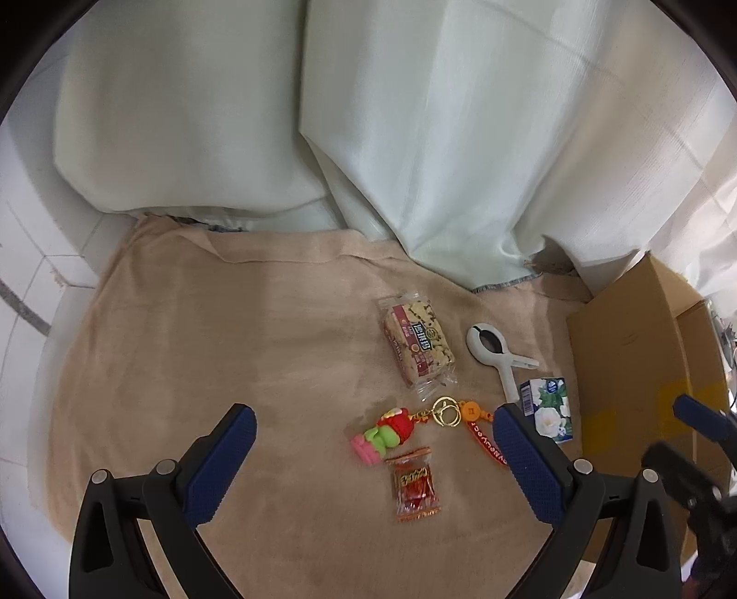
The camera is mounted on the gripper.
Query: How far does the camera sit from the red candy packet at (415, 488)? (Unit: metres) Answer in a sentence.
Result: From where the picture was taken, the red candy packet at (415, 488) is about 0.209 m away.
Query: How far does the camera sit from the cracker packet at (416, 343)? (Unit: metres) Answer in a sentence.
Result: From where the picture was taken, the cracker packet at (416, 343) is about 0.240 m away.
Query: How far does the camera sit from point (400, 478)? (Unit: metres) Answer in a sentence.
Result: From where the picture was taken, point (400, 478) is about 0.215 m away.
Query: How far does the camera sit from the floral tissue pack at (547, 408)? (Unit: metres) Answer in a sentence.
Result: From where the picture was taken, the floral tissue pack at (547, 408) is about 0.239 m away.
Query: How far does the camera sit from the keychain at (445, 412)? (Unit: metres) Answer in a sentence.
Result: From where the picture was taken, the keychain at (445, 412) is about 0.248 m away.
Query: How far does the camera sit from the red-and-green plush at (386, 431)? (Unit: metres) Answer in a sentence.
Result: From where the picture was taken, the red-and-green plush at (386, 431) is about 0.213 m away.
